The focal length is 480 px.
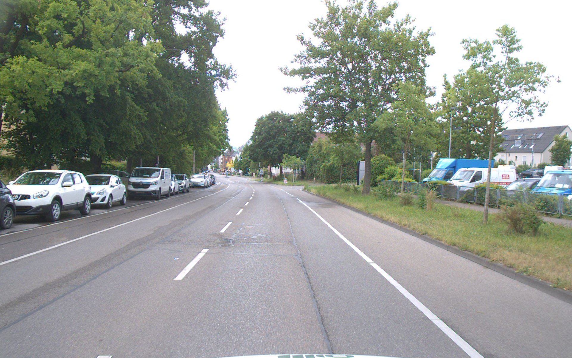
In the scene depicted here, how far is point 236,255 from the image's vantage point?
9.34 m

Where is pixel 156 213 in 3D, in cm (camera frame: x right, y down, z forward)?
(-536, 143, 1925)

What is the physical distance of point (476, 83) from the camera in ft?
44.7

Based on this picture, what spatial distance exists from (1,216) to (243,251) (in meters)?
7.14

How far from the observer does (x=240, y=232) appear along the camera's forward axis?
13.3 m

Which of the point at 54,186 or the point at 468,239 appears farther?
the point at 54,186

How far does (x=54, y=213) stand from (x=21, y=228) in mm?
1769

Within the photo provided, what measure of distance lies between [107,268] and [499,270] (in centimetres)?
657

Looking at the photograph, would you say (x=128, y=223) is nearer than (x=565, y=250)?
No

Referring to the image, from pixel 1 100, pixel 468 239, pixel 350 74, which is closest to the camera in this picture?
pixel 468 239

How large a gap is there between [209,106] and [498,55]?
33.1 meters

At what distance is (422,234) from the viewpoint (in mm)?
12614

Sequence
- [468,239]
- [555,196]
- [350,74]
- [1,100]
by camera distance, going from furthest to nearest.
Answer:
[350,74] → [1,100] → [555,196] → [468,239]

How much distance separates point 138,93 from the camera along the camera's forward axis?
33.5 metres

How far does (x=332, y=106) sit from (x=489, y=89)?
16275 millimetres

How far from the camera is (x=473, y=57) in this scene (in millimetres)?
13312

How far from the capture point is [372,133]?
86.8ft

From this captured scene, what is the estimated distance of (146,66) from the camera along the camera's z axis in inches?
901

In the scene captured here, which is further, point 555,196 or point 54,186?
point 555,196

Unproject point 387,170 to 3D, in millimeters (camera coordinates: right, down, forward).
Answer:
(9281, -493, 45985)

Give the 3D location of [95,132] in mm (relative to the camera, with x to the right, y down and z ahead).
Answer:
(-11256, -2389, 27745)

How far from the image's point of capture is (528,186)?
72.6ft

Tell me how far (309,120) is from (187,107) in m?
16.4
